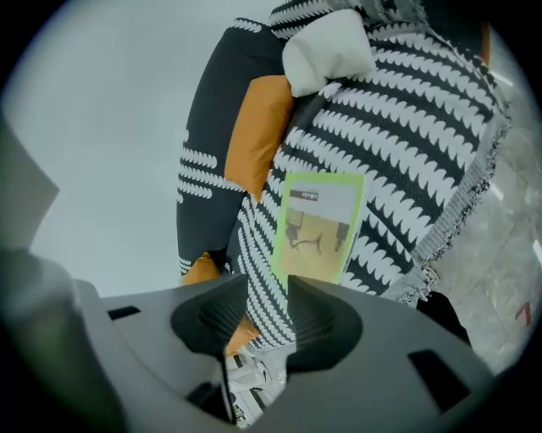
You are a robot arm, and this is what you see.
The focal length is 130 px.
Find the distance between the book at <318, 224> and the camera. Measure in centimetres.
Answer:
Around 24.9 cm.
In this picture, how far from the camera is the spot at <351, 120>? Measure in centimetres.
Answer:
Around 19.1 cm.
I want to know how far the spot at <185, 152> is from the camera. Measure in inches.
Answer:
It's 16.5 in away.
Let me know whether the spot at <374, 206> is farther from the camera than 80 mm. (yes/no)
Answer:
Yes
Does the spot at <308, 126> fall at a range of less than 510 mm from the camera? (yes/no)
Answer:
Yes
